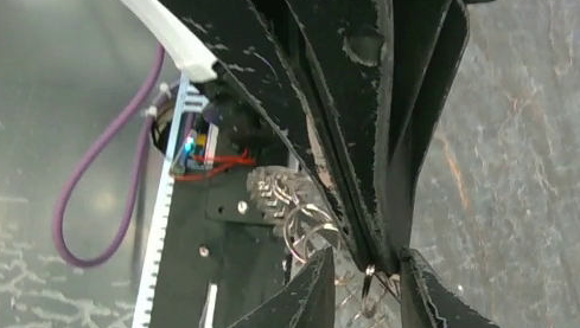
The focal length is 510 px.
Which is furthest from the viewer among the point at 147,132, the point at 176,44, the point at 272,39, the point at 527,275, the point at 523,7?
the point at 523,7

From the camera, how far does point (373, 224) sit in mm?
135

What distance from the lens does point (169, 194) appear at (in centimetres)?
50.2

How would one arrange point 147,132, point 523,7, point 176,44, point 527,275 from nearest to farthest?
point 176,44 < point 527,275 < point 147,132 < point 523,7

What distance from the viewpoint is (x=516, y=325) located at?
44.3 centimetres

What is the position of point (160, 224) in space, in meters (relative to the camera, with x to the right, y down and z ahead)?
(-0.116, 0.057, 0.493)

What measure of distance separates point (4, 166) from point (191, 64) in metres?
0.25

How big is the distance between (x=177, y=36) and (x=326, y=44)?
291 millimetres

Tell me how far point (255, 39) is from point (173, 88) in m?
0.45

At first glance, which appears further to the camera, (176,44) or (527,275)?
(527,275)

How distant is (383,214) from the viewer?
13.2cm

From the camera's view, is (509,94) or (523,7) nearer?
(509,94)

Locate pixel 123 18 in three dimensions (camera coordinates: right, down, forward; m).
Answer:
(-0.168, -0.150, 0.576)

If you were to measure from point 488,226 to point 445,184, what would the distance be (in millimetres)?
60

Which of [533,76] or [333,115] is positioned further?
[533,76]

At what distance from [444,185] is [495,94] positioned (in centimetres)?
12.2

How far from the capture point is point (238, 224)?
0.49 meters

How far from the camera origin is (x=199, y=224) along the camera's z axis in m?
0.49

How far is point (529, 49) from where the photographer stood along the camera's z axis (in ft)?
1.80

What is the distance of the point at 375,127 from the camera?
114 millimetres

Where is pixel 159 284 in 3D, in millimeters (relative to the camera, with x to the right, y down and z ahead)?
(-113, 108, 472)

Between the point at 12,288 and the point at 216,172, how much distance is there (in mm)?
200

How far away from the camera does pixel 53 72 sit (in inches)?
21.89
